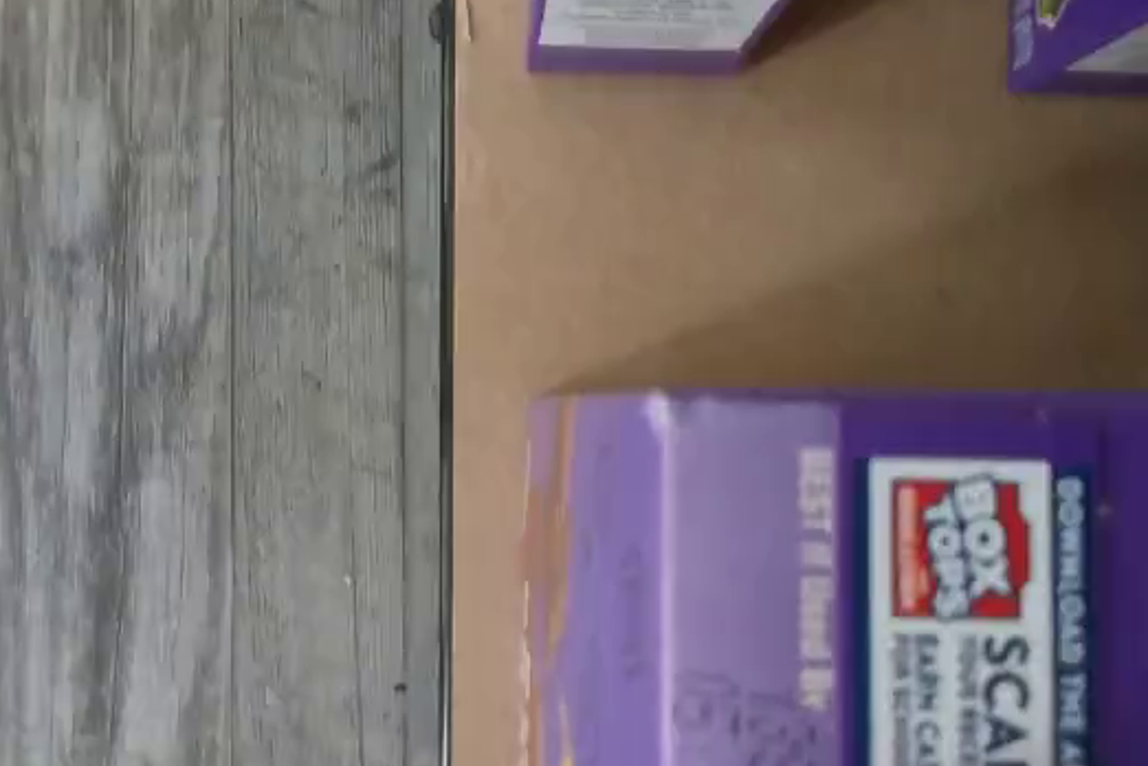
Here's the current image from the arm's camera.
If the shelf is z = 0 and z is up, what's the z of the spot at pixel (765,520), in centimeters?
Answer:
20.1
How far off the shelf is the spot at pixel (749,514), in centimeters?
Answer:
20.1
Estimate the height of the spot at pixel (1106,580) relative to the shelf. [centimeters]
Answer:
20.1
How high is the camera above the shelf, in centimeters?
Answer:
29.6
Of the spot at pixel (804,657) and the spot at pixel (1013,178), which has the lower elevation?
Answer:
spot at pixel (1013,178)
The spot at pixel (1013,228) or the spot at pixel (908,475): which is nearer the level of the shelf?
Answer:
spot at pixel (1013,228)
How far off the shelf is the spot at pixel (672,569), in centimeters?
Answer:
20.1
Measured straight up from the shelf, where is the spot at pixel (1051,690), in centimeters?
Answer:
20.2
